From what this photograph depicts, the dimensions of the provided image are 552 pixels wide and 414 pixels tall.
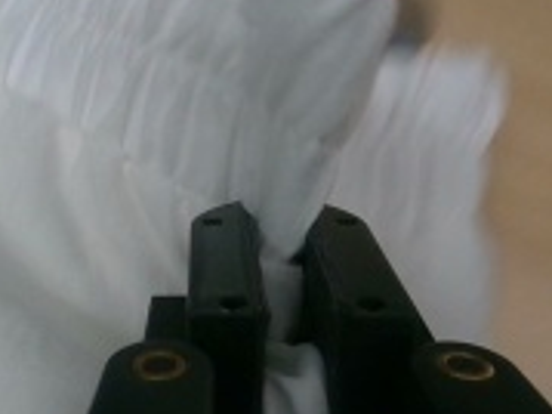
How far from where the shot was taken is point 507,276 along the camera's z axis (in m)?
0.162

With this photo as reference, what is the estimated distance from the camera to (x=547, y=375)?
15.3 centimetres

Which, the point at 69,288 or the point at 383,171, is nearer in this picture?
the point at 69,288

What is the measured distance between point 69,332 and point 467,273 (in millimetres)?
87

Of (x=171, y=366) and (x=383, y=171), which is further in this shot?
(x=383, y=171)

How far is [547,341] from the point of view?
157 millimetres

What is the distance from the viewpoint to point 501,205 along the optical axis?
17.1 centimetres

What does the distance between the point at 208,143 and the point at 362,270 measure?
0.077 meters

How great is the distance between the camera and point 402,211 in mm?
160

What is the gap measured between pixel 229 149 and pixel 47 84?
5.1 centimetres

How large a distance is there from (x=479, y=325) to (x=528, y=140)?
5.6cm

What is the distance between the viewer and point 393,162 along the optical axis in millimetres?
168

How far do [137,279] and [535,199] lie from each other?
0.100 meters

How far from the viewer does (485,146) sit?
176 millimetres

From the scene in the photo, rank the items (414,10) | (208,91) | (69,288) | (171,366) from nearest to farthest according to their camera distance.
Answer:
(171,366), (69,288), (208,91), (414,10)

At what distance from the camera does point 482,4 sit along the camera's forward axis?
0.199 metres

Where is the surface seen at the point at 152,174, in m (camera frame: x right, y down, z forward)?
(-0.029, -0.007, 0.154)

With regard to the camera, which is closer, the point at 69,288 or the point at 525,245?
the point at 69,288

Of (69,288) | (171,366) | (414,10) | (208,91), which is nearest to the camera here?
(171,366)

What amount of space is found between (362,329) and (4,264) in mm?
93

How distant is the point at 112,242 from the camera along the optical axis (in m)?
0.142

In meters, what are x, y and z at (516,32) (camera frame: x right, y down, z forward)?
(0.066, -0.048, 0.195)

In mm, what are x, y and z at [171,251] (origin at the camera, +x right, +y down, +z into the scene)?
(-22, 10, 140)
